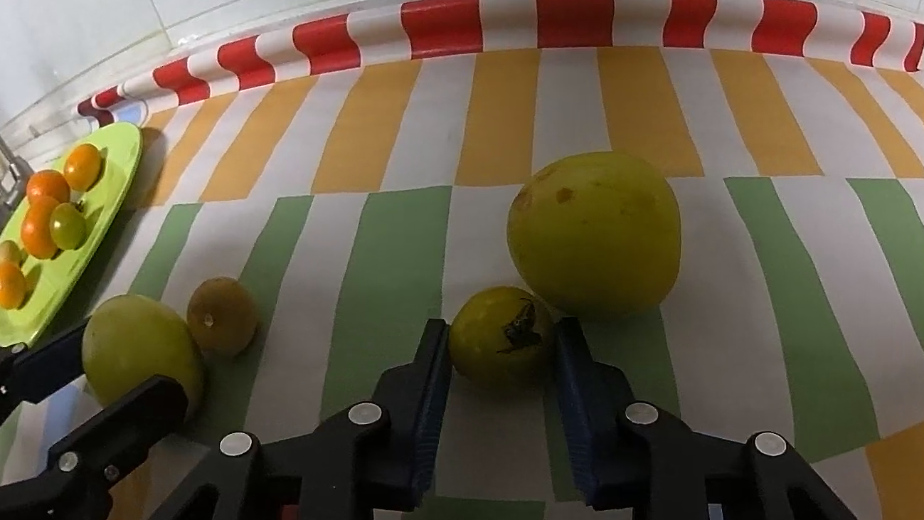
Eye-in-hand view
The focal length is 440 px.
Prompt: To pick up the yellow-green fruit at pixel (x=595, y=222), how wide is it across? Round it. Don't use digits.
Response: five centimetres

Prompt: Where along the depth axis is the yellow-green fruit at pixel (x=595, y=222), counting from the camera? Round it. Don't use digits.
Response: ten centimetres

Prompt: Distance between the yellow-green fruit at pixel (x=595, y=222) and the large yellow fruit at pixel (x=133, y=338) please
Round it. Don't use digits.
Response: fourteen centimetres

